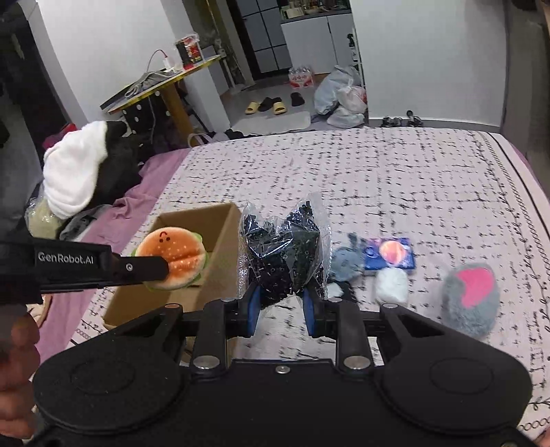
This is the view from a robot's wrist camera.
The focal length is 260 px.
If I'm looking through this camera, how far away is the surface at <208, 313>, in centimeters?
8.2 centimeters from the camera.
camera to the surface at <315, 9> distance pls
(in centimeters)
191.3 centimeters from the camera.
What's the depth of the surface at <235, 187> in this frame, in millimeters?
Somewhere near 555 millimeters.
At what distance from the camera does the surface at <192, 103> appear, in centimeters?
The depth is 162.1 centimeters.
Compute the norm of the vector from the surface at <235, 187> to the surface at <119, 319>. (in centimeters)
Approximately 36.7 centimeters.
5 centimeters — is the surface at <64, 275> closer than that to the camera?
No.
